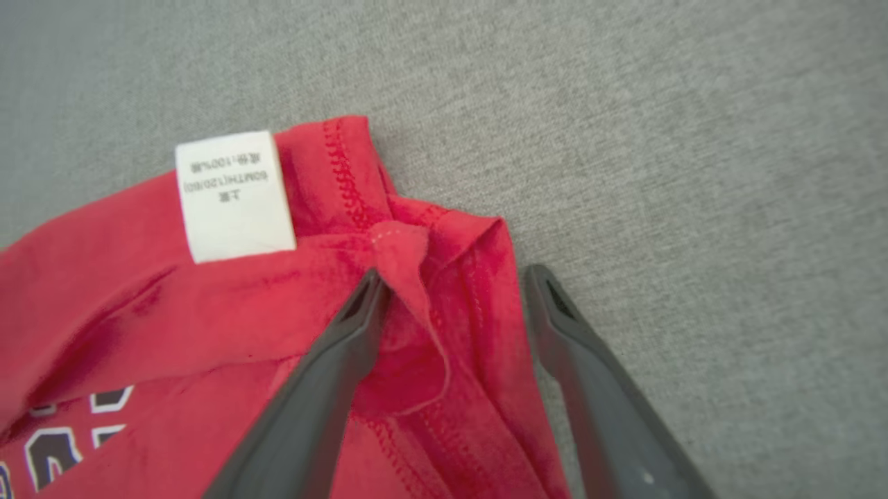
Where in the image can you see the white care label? [234, 195]
